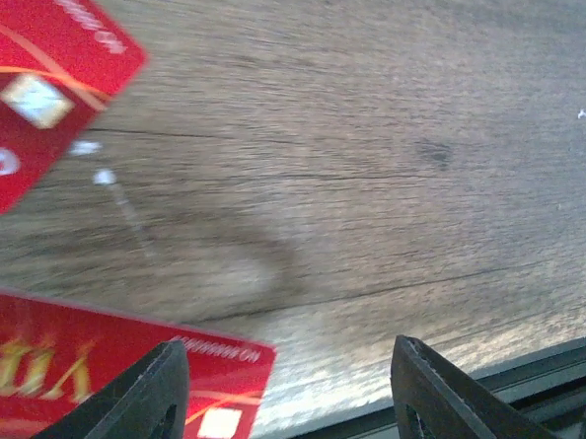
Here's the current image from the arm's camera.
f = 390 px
(1) Out of the point at (5, 351) and the point at (461, 307), which is closer in? Answer in a sentence.
Solution: It looks like the point at (5, 351) is nearer.
(2) Out of the point at (34, 29) and the point at (333, 282), which is closer in? Answer in a sentence.
Solution: It looks like the point at (34, 29) is nearer.
(3) what is distance between the point at (333, 282) and the point at (193, 371)
I need it in centimetres. Tell me briefly.
Solution: Somewhere around 5.0 centimetres.
(4) What distance is the point at (177, 78) from the camera at, in centimetres? Answer in a sentence.
Solution: It's 10.1 centimetres away.
